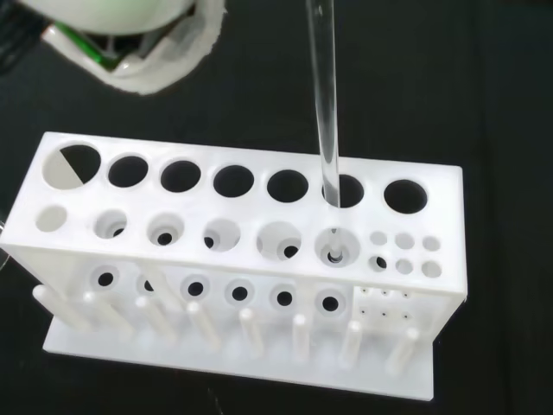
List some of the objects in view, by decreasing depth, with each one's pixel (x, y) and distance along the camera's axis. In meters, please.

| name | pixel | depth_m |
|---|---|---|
| white test tube rack | [219, 259] | 0.251 |
| clear glass rod | [320, 12] | 0.154 |

